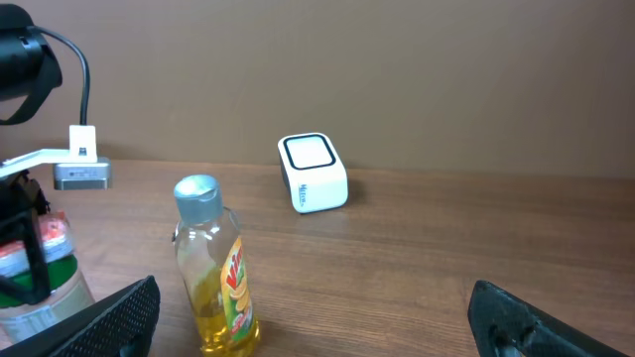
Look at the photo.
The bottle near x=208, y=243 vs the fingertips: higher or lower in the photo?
In the photo, the bottle near x=208, y=243 appears higher than the fingertips.

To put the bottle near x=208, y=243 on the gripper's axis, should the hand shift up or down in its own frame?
It's down in the gripper's frame.

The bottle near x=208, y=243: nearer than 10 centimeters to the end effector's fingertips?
No.

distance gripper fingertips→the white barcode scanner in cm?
Around 39.0 centimeters to the white barcode scanner.

